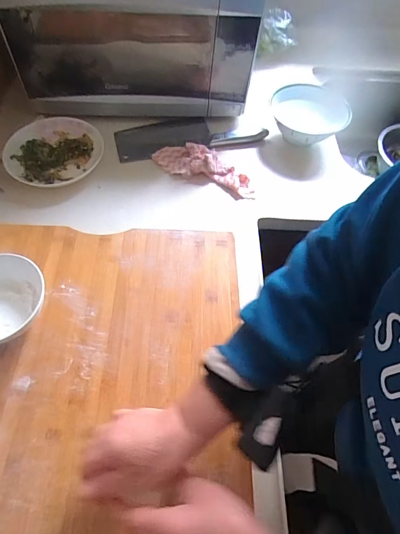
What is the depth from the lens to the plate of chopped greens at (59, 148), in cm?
68.1
